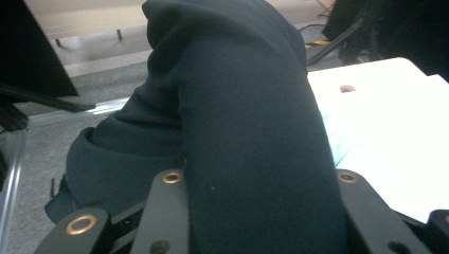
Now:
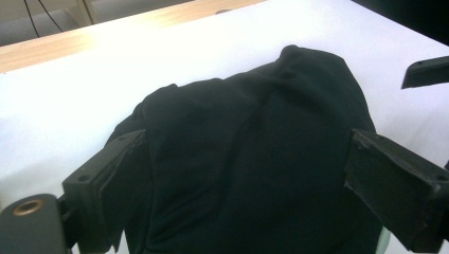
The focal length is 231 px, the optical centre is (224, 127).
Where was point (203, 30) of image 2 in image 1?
[332, 107]
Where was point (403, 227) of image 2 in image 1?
on the gripper
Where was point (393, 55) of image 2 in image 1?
out of view
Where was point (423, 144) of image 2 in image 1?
out of view
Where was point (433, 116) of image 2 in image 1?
out of view
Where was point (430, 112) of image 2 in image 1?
out of view
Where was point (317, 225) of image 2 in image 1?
out of view
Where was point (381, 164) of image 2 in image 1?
on the gripper
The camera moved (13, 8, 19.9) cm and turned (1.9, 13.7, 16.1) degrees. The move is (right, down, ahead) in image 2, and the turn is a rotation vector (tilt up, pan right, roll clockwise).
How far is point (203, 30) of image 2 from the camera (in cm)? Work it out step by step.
Match in image 1: (332, 107)
Lens distortion: small
Corrected for the turn = (332, 107) rotated by (-1.9, -13.7, -16.1) degrees = (263, 96)
Parallax in y = 96 - 30 = 66 px
Pixels from centre = 96 - 127 = -31 px
Depth = (focal length * move down - pixels from centre * move ahead) / parallax = (231 * 8 - (-31) * 19.9) / 66 = (1848 - (-616.9)) / 66 = 2464.9 / 66 = 37.3 cm
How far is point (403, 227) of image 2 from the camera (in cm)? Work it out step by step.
Match in image 1: it moves with the camera, so can't triangulate
Estimated depth: about 6.7 cm
